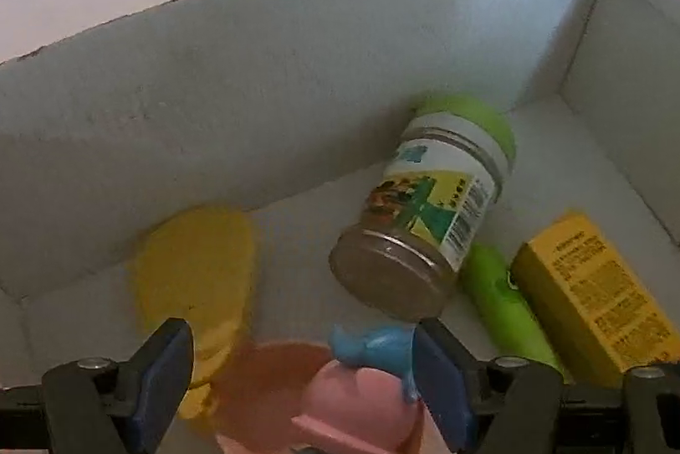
In terms of width, is the green-capped spice jar larger than 0.07 m?
1: No
2: Yes
1
Seen from the wrist camera, is moving the green-capped spice jar toward the box at (604,325) a move to the right or to the left?
1: left
2: right
2
